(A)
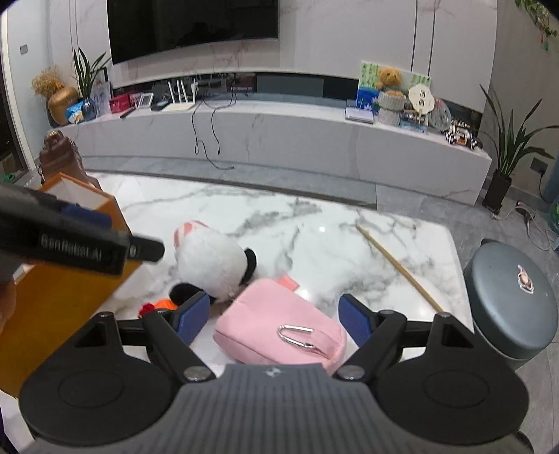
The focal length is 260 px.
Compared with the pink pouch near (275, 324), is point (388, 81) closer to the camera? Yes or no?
no
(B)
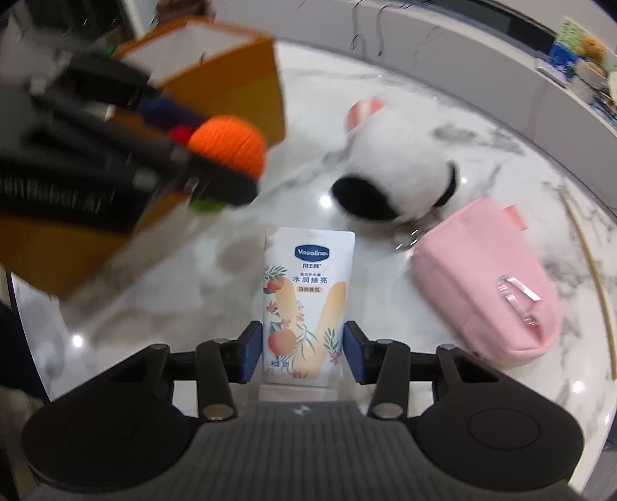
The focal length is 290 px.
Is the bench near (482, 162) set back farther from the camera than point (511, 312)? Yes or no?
yes
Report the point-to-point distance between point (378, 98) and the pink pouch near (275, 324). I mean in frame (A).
50.9 inches
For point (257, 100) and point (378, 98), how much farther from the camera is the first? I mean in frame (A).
10.7 inches
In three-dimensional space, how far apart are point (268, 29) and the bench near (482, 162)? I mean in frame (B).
65.2 inches
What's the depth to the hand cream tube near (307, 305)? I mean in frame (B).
5.4 inches
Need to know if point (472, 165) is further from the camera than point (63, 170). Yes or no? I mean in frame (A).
yes
